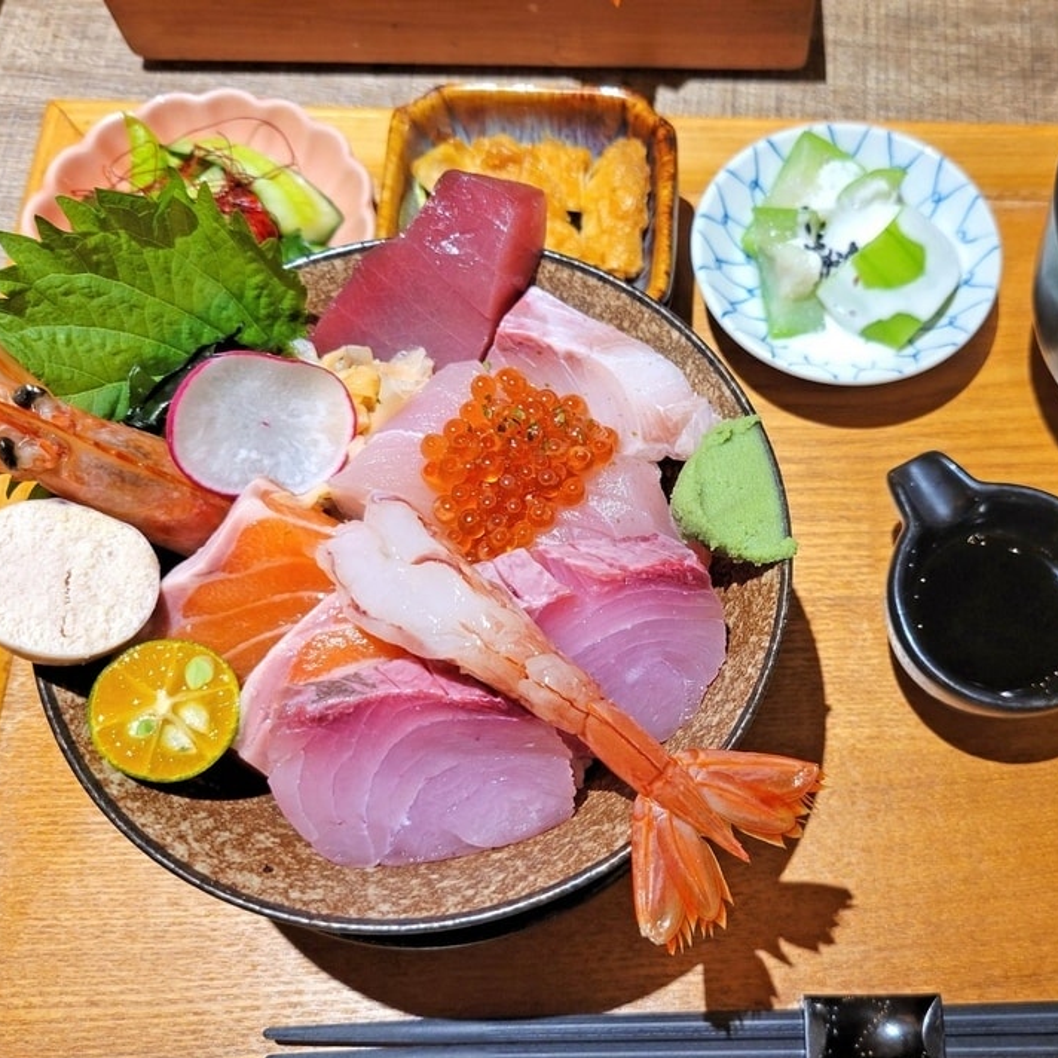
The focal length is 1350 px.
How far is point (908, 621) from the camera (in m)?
0.349
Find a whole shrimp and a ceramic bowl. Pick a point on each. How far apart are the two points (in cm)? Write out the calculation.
Whole shrimp: pixel (575, 705), depth ≈ 30.0 cm
Ceramic bowl: pixel (480, 883), depth ≈ 29.5 cm
Difference in the image plane ≈ 4.4 cm
Depth difference = 30.0 - 29.5 = 0.5 cm
Straight-line distance = √(difference in the image plane² + depth difference²) = √(4.4² + 0.5²) = 4.4 cm
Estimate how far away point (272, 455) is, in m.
0.340
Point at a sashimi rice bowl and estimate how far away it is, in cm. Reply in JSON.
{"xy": [393, 697], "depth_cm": 30.5}
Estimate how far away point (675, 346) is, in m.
0.342
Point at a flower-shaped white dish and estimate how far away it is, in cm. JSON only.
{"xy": [228, 124], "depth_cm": 44.9}
